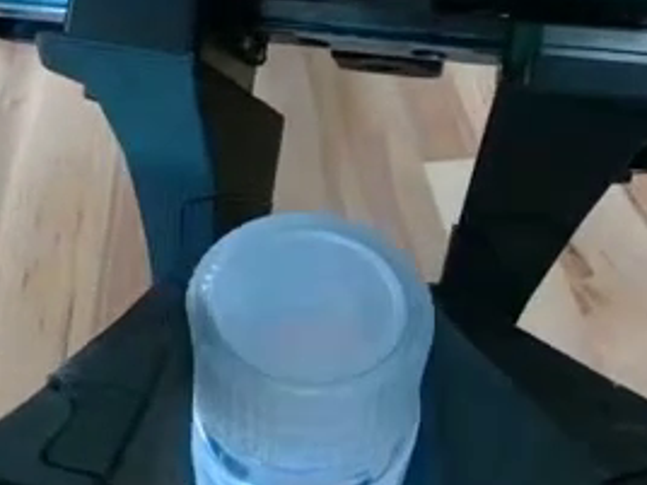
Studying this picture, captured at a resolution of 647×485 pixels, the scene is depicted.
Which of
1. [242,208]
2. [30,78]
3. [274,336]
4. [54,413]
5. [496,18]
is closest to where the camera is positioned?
[54,413]

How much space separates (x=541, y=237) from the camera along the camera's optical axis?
5.22 inches

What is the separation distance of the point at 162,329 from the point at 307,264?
0.025 meters

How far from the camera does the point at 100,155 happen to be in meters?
0.426

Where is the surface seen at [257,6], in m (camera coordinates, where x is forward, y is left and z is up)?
(0.141, 0.012, 0.044)

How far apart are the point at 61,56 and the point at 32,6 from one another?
0.037ft

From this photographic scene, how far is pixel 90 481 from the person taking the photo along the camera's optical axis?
0.057 metres

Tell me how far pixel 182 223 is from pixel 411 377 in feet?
0.210

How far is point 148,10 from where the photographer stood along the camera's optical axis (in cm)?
12.6

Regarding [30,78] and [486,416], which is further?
[30,78]

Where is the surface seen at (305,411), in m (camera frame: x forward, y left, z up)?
(0.098, 0.003, -0.021)

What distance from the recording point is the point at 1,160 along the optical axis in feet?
1.398

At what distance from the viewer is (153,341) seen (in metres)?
0.084

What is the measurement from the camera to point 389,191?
0.397m

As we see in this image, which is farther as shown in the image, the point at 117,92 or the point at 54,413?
the point at 117,92

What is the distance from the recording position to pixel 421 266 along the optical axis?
1.190ft

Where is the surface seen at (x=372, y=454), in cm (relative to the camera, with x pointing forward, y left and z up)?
(10.6, -0.6, -2.8)

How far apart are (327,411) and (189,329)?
2.0 centimetres

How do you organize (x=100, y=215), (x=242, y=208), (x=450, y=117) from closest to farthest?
(x=242, y=208) < (x=100, y=215) < (x=450, y=117)

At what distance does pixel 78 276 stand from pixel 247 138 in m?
0.232

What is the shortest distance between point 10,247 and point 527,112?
316 millimetres

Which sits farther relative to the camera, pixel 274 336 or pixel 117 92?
pixel 117 92

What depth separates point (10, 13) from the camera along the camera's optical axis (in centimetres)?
13.7
